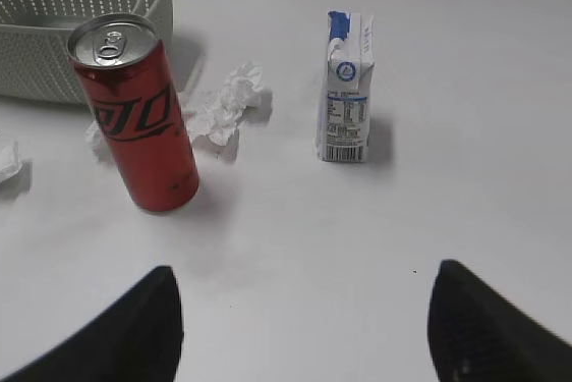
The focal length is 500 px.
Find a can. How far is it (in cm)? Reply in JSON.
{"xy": [118, 56], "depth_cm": 29.2}
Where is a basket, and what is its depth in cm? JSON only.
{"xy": [34, 10], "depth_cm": 54.6}
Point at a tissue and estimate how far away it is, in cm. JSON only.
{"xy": [2, 165], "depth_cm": 40.0}
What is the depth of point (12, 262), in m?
0.361
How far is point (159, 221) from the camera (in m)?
0.385
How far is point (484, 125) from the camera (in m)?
0.460
